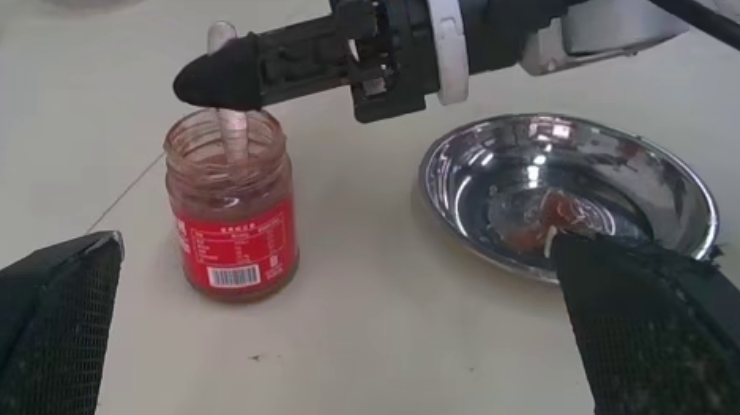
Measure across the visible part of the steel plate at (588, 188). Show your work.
True span ≈ 13.4 cm
Edge pixels: (434, 211), (696, 173)
Span in the image = √((696 − 434)² + (211 − 173)²) = 265 px
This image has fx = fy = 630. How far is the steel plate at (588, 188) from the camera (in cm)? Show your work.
Distance = focal length × true span / span in the image = 630 × 13.4 / 265 = 31.9 cm
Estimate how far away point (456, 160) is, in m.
0.35
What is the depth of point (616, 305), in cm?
8.0
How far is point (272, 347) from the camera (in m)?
0.28
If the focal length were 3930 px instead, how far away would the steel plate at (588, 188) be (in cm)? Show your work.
Distance = focal length × true span / span in the image = 3930 × 13.4 / 265 = 198.7 cm
